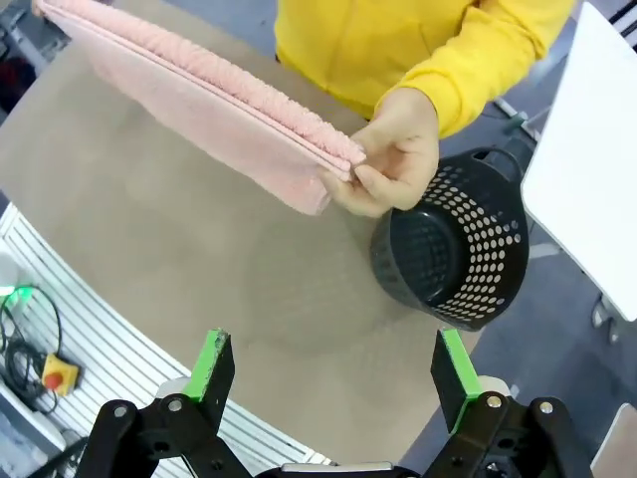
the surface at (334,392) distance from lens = 63.1 centimeters
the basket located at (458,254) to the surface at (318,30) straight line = 49.8 centimeters
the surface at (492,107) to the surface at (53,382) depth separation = 122.3 centimeters
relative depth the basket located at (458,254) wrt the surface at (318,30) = 12.4 centimeters
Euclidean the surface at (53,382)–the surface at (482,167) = 93.3 centimeters
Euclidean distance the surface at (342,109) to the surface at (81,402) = 91.5 centimeters
